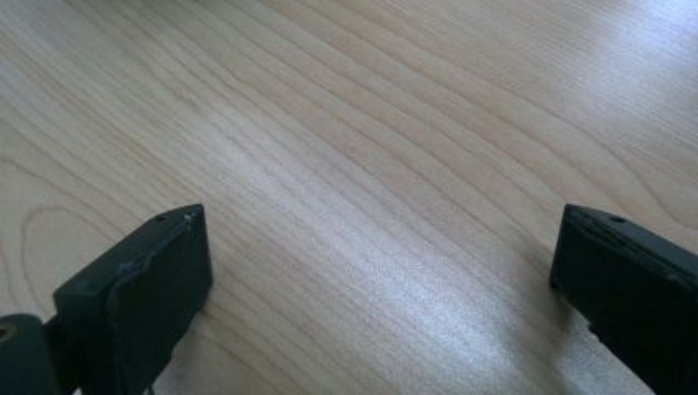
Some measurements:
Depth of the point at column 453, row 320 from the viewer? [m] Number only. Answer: 0.093
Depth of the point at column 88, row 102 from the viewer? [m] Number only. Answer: 0.127
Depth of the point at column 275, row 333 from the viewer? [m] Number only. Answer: 0.092
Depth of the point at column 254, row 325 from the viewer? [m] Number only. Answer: 0.093
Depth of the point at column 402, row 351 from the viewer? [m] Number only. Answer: 0.090
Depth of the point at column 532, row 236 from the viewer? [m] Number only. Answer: 0.103
